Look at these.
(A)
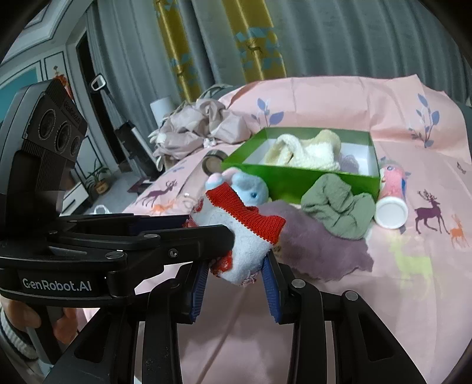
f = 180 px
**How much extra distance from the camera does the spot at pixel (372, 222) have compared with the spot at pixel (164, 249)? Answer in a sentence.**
Measured from the camera, the spot at pixel (372, 222) sits behind the spot at pixel (164, 249) by 14 cm.

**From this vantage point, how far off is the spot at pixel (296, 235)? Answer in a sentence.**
From the lens, the spot at pixel (296, 235) is about 19 cm away.

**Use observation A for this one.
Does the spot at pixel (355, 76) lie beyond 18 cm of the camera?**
Yes.

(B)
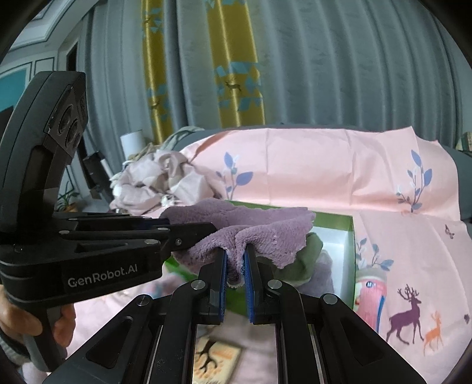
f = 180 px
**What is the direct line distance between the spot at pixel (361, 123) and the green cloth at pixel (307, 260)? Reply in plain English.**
Straight-line distance, the spot at pixel (361, 123) to the green cloth at pixel (307, 260): 92 cm.

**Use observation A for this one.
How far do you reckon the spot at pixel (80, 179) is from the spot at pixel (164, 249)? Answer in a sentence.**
As the crow flies, the spot at pixel (80, 179) to the spot at pixel (164, 249) is 247 cm.

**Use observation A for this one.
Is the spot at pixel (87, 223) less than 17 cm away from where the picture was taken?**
Yes.

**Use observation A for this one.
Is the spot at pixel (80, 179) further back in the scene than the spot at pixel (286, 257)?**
Yes.

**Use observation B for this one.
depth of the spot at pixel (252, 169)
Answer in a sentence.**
Seen from the camera, the spot at pixel (252, 169) lies at a depth of 52 cm.

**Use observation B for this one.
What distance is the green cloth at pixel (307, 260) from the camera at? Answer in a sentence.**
The green cloth at pixel (307, 260) sits 20 cm from the camera.

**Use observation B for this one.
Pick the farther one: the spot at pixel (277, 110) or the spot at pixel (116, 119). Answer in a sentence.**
Of the two, the spot at pixel (277, 110) and the spot at pixel (116, 119), the farther is the spot at pixel (116, 119).

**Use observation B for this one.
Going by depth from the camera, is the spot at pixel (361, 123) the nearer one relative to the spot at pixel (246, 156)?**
No.

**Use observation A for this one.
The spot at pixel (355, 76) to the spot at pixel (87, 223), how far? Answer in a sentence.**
Measured in 3D, the distance from the spot at pixel (355, 76) to the spot at pixel (87, 223) is 76 cm.

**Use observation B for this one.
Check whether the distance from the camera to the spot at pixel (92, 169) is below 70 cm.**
No.

